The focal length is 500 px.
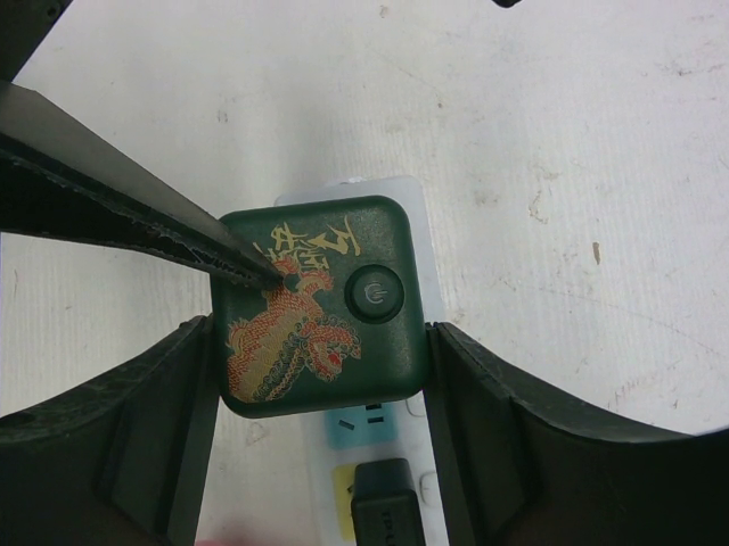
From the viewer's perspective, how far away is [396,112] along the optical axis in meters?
0.298

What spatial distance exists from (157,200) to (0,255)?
253mm

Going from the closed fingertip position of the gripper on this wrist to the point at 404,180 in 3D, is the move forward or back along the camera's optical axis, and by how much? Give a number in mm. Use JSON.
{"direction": "forward", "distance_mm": 133}

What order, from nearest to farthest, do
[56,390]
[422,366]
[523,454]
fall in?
[523,454] < [422,366] < [56,390]

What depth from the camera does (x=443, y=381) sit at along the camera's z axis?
0.125 m

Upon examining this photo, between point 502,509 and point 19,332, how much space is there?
28.9 centimetres

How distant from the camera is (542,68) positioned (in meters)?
0.305

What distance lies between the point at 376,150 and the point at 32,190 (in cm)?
23.7

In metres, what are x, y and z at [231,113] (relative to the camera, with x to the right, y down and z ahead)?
(-0.081, -0.097, 0.295)

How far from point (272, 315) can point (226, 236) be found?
2.6 cm

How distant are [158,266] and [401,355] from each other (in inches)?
7.84

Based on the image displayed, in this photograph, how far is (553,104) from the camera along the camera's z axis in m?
0.301

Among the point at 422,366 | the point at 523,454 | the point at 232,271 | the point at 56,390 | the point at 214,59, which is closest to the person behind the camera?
the point at 523,454

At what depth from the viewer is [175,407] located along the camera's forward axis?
4.02 inches

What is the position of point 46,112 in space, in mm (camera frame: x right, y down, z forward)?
(-65, -33, 96)

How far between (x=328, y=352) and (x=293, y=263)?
0.082 feet

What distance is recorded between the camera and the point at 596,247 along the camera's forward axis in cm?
28.8

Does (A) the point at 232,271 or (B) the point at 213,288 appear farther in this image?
(B) the point at 213,288

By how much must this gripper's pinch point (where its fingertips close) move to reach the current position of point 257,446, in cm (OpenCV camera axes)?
(-4.5, 7.6, 11.6)

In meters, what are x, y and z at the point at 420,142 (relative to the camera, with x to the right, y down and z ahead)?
(0.033, -0.077, 0.295)

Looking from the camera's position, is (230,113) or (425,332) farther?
(230,113)

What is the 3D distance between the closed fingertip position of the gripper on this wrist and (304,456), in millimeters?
142

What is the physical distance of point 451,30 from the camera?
0.308 meters

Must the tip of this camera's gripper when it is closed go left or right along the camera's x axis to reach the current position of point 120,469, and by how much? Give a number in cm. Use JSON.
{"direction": "left", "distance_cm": 2.5}

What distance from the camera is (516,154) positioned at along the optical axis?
296mm

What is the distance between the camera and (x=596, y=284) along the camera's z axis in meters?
0.284

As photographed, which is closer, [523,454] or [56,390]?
[523,454]
